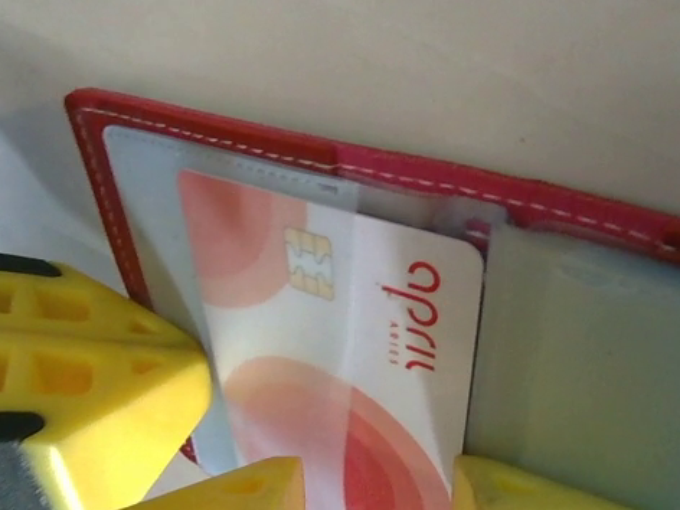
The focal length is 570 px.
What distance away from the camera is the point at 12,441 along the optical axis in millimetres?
85

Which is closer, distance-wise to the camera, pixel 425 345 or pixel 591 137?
pixel 591 137

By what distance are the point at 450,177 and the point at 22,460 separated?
76 mm

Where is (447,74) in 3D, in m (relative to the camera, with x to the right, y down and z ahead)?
(0.013, -0.022, 0.069)

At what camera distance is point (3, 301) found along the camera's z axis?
11.6 cm

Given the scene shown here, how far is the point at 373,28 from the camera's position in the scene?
7.2 cm

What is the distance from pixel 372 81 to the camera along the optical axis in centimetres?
7.6

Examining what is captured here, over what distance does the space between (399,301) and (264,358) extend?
0.037 m

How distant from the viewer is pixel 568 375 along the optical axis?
70 millimetres

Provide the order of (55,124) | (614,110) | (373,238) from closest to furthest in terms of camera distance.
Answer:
(614,110) < (373,238) < (55,124)

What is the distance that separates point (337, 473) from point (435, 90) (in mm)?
76

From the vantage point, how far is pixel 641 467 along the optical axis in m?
0.068

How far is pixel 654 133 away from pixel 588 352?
1.04 inches

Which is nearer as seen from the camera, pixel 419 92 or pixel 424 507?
pixel 419 92

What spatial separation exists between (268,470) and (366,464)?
0.027 meters

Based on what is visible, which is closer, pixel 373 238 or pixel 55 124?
pixel 373 238

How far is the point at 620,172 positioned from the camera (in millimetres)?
62

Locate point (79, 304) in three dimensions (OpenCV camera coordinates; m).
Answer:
(-0.054, 0.010, 0.120)

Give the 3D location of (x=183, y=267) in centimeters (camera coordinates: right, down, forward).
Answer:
(-3.0, 0.2, 11.1)

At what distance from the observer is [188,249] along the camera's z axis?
10.8 centimetres

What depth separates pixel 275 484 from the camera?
0.256 feet

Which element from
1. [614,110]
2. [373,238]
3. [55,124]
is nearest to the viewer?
[614,110]
